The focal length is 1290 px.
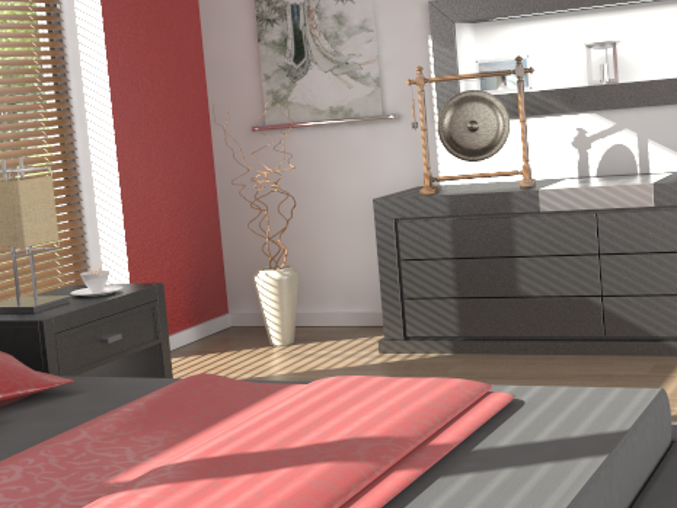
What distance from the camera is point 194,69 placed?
228 inches

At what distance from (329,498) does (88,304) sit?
2123mm

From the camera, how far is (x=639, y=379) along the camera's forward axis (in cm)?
433

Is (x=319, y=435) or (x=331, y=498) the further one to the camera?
(x=319, y=435)

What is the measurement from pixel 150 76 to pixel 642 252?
84.1 inches

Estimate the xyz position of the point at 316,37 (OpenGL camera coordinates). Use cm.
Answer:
(-10, 94, -562)

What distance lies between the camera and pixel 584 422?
265 centimetres

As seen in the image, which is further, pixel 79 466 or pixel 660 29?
pixel 660 29

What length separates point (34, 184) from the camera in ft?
13.3

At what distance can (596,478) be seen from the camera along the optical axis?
2.31 m

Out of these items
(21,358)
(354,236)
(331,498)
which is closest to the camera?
(331,498)

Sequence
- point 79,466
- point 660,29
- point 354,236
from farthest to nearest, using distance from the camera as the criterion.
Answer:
1. point 354,236
2. point 660,29
3. point 79,466

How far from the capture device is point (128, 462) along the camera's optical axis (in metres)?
2.50

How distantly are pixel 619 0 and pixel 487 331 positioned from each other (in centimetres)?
138

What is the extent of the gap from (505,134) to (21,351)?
83.5 inches

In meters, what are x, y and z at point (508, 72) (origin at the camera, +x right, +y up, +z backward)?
(0.65, 0.70, -5.01)

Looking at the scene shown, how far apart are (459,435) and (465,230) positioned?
2.41 m

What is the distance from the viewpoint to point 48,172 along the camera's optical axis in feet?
17.0

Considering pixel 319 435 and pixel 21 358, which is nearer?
pixel 319 435

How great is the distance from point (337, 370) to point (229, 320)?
1250 millimetres

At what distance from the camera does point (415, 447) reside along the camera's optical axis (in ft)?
8.14

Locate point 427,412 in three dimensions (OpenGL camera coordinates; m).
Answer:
(0.18, -0.32, -2.65)

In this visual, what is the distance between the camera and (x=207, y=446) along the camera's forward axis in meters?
2.49
